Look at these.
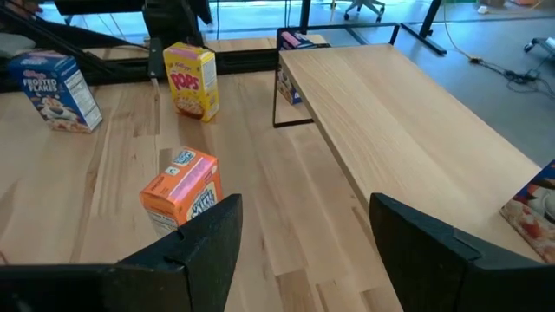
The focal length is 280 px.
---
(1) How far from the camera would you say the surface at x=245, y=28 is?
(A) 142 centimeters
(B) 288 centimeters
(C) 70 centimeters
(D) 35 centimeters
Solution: (B)
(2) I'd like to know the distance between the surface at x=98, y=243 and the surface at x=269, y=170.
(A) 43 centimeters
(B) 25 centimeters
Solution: (B)
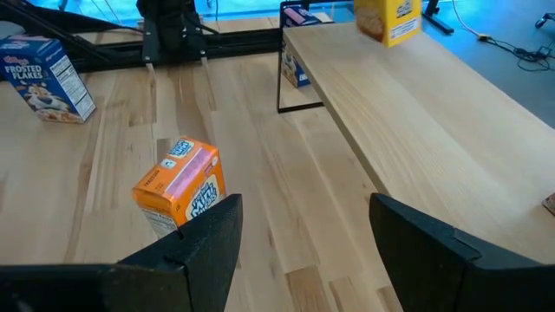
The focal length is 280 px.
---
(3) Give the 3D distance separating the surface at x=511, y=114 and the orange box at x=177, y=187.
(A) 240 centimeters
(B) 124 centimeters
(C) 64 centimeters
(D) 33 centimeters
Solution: (D)
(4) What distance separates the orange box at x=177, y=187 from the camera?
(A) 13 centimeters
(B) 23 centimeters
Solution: (B)
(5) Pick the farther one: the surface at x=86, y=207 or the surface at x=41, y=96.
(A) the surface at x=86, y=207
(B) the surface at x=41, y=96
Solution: (B)
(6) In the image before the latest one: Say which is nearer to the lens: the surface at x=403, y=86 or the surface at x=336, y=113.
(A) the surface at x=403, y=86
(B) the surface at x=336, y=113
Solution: (B)
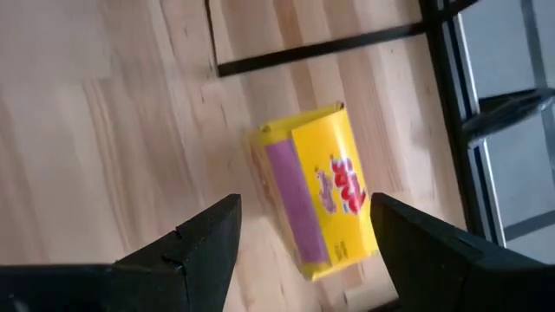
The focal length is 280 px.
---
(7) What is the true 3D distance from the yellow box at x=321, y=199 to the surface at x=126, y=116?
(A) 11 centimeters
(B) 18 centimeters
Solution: (B)
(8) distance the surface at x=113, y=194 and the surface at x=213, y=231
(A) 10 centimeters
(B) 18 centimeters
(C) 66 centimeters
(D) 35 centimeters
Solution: (B)
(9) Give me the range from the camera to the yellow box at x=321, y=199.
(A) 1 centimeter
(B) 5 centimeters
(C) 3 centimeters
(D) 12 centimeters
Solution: (D)
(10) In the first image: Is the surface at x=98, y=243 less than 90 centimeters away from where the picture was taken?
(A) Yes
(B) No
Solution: (A)
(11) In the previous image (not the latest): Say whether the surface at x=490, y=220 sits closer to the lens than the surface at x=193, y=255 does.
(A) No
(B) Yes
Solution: (A)
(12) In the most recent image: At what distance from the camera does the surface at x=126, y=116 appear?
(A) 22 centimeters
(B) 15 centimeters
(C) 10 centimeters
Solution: (A)
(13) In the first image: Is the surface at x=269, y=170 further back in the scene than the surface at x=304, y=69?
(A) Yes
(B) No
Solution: (A)
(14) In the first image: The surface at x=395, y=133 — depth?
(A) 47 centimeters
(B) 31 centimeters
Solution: (B)
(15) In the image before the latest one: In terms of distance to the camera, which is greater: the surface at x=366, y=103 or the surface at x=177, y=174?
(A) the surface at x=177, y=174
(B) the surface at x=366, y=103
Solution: (B)
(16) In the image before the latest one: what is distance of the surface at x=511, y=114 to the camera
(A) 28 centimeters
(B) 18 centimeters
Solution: (A)
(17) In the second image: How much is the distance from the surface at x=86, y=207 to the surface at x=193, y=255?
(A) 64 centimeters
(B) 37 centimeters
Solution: (B)
